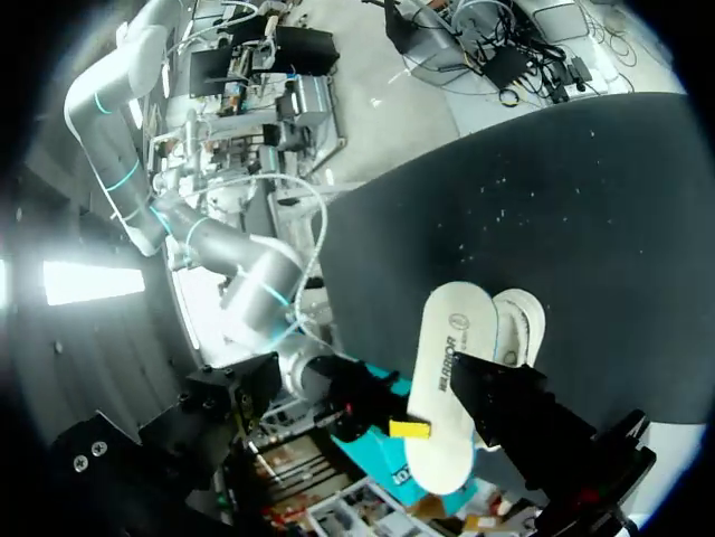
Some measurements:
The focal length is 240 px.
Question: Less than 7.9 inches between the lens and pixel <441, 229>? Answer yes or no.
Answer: no

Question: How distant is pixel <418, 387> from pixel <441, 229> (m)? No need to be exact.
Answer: That's roughly 0.21 metres.

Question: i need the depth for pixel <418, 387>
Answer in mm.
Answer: 192 millimetres or so.

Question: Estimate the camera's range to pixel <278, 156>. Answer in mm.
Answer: Approximately 2725 millimetres.

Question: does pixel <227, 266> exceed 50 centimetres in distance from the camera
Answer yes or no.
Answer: no

